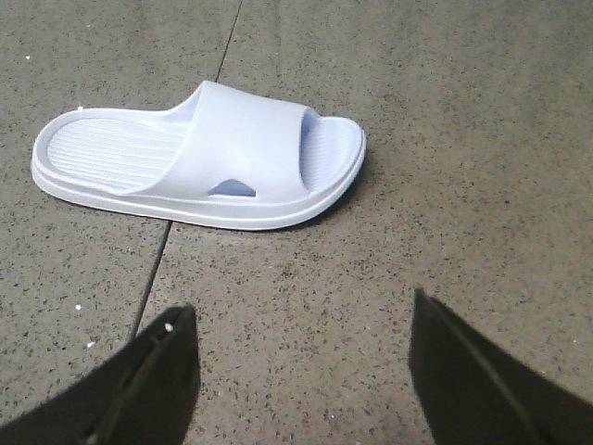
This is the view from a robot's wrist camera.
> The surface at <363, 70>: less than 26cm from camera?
no
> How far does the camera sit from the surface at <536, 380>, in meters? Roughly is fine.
0.08m
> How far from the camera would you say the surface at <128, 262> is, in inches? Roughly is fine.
12in
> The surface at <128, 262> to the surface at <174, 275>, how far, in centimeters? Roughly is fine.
3cm
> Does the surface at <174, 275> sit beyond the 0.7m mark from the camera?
no
